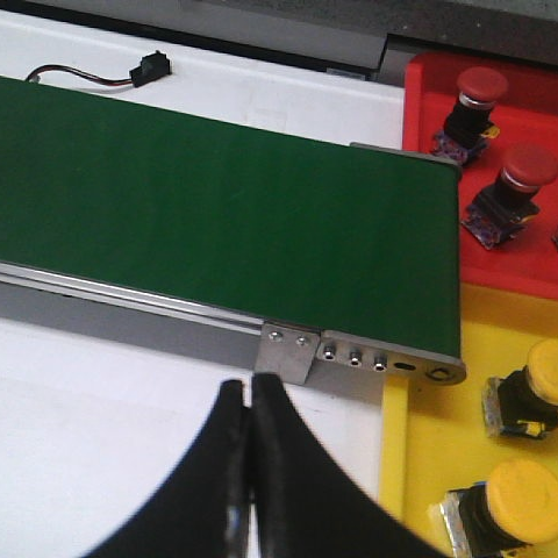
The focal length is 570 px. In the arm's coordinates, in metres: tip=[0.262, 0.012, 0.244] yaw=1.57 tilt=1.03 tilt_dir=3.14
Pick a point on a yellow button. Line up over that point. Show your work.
Yellow button: at (526, 499)
Going straight down, the gripper lands: below the image
Error right in the image ≈ 0.123 m
Error up in the image ≈ 0.028 m
Image right, in the arm's axes = (cos(yaw), sin(yaw)) = (cos(1.57), sin(1.57)) = (0.001, 1.000)
Image up, in the arm's axes = (-sin(yaw), cos(yaw)) = (-1.000, 0.001)
Move = error right × image right + error up × image up = 0.123 × (0.001, 1.000) + 0.028 × (-1.000, 0.001) = (-0.028, 0.123) m
Goal = tip + move = (0.262, 0.012) + (-0.028, 0.123) = (0.234, 0.135) m
Length of the move = √((-0.028)² + 0.123²) = 0.126 m
Already lined up (within 0.02 m)? 0.126 ≥ 0.02, so no
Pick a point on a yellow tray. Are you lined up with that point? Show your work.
Yellow tray: at (438, 450)
Going straight down, the gripper lands: below the image
Error right in the image ≈ 0.113 m
Error up in the image ≈ 0.078 m
Image right, in the arm's axes = (cos(yaw), sin(yaw)) = (cos(1.57), sin(1.57)) = (0.001, 1.000)
Image up, in the arm's axes = (-sin(yaw), cos(yaw)) = (-1.000, 0.001)
Move = error right × image right + error up × image up = 0.113 × (0.001, 1.000) + 0.078 × (-1.000, 0.001) = (-0.078, 0.113) m
Goal = tip + move = (0.262, 0.012) + (-0.078, 0.113) = (0.184, 0.125) m
Length of the move = √((-0.078)² + 0.113²) = 0.137 m
Lined up (within 0.02 m)? 0.137 ≥ 0.02, so no
